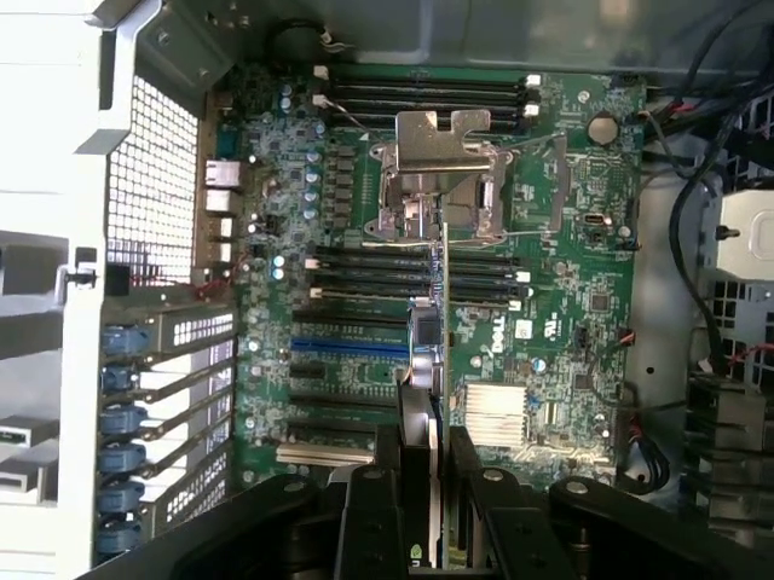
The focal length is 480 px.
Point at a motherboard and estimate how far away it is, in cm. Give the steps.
Location: (331, 277)
Edges: (236, 275), (631, 278)
Size in the image = √((631 − 236)² + (278 − 275)²) = 395 px
Real size ≈ 28.6 cm
Distance = focal length × real size / size in the image = 480 × 28.6 / 395 = 34.8 cm
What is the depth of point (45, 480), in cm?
34.5
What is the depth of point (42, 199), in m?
0.39
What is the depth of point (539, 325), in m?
0.34
